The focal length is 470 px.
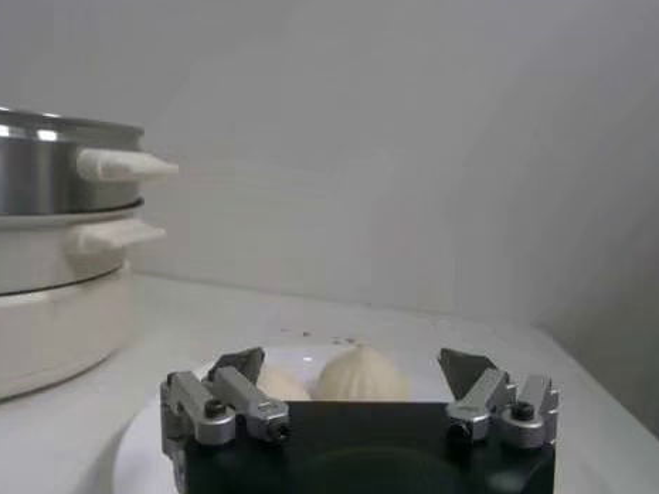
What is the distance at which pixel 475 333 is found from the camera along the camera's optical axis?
625 millimetres

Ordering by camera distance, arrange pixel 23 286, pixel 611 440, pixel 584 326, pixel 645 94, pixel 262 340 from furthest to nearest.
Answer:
pixel 584 326 > pixel 645 94 > pixel 262 340 > pixel 611 440 > pixel 23 286

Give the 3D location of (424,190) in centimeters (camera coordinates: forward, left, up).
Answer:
(65.6, -13.2, 7.9)

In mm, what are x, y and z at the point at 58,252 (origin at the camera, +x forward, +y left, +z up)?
(362, 209, -4)

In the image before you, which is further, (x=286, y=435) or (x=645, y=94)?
(x=645, y=94)

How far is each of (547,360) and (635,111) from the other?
33.9 cm

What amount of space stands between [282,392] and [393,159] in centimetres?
41.6

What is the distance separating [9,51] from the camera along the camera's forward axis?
72.3cm

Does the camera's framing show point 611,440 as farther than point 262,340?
No

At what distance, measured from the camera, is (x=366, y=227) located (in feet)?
2.223

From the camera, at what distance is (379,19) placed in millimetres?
629

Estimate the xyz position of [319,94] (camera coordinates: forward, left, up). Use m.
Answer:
(0.658, 0.014, 0.213)

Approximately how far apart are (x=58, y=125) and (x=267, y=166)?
1.186 feet

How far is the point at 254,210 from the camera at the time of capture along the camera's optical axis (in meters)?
0.698

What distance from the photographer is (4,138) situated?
12.51 inches

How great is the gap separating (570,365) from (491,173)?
0.868 feet

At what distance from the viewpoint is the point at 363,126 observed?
0.655 metres

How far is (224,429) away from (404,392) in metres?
0.255

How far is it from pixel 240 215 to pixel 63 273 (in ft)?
1.142

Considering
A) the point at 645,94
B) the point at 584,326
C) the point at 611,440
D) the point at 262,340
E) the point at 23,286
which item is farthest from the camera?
the point at 584,326

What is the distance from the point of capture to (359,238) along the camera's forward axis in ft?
2.236

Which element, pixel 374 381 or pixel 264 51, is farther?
pixel 264 51

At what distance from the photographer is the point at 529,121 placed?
620 millimetres
